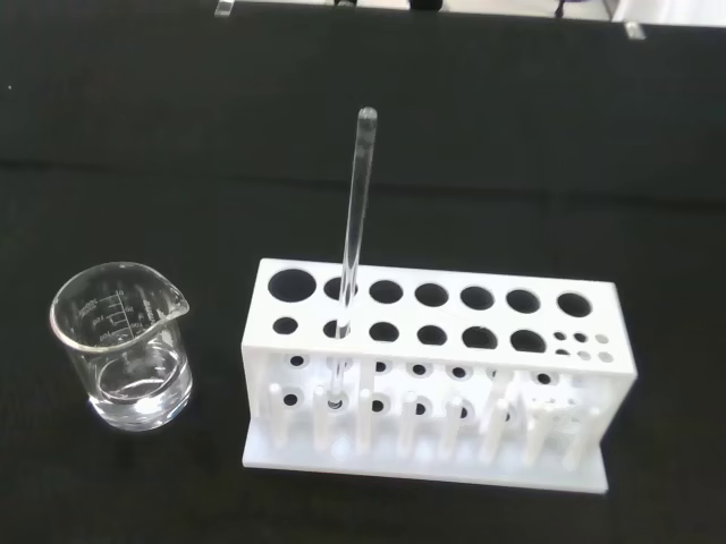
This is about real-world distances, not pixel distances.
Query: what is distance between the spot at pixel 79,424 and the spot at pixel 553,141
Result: 19.6 in
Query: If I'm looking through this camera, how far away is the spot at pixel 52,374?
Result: 19.1 in
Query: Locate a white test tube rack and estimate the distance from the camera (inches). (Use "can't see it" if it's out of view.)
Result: 432,374, 19.3 in
